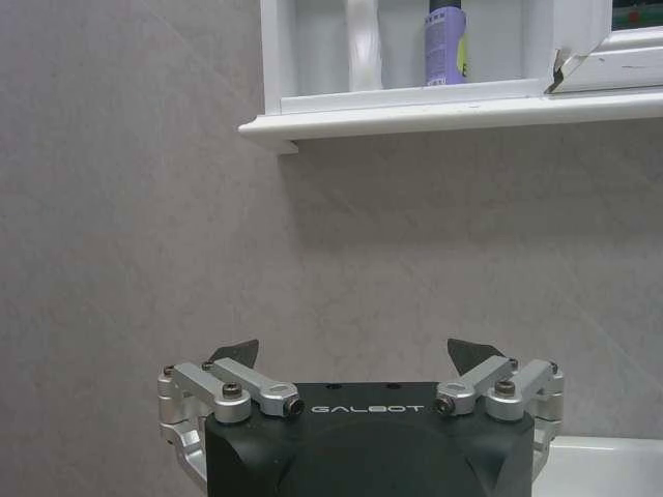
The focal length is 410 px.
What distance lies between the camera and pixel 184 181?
1.821 ft

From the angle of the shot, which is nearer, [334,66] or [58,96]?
[334,66]

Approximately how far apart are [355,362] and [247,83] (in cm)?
39.3

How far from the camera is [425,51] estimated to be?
450 millimetres

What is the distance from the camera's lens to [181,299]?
1.872 feet

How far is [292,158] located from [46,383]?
0.515m

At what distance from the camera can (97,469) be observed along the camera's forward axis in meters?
0.623

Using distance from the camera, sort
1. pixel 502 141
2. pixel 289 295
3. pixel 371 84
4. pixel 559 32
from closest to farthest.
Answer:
pixel 559 32, pixel 371 84, pixel 502 141, pixel 289 295

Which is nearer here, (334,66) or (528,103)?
(528,103)

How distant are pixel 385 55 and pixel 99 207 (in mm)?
442

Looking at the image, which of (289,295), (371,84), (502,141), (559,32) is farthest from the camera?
(289,295)

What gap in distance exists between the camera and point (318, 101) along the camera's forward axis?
1.359 ft

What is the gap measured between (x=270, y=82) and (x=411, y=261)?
26.4 cm

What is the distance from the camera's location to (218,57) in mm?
534

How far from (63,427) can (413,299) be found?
570 mm

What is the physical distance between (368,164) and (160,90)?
303 millimetres

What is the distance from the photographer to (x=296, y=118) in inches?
15.60

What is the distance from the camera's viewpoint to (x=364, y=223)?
0.517 metres

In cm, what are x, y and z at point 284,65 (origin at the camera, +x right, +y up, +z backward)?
(-5.1, 20.1, -43.4)

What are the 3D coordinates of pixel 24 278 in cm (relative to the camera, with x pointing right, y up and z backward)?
(-46.5, -3.6, -61.1)

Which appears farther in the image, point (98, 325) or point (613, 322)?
point (98, 325)

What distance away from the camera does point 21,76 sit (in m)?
0.583

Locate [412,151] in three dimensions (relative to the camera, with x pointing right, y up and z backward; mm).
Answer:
(99, 125, -499)
